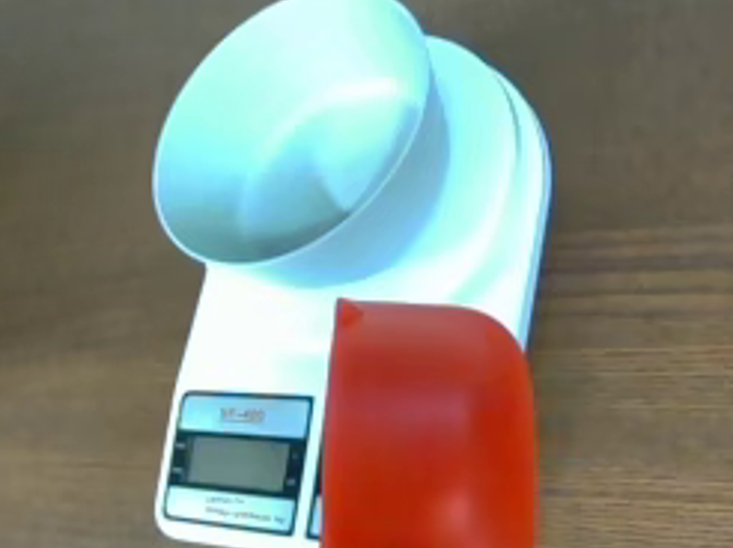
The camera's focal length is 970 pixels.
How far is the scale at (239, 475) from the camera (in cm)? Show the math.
Actual size ≈ 22.4 cm
Edge pixels: (158, 519), (541, 127)
Apparent size = √((541 - 158)² + (519 - 127)²) = 548 px
Distance = focal length × actual size / apparent size = 970 × 22.4 / 548 = 39.6 cm
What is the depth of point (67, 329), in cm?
51.2
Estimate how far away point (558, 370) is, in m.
0.36
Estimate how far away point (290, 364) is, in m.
0.40
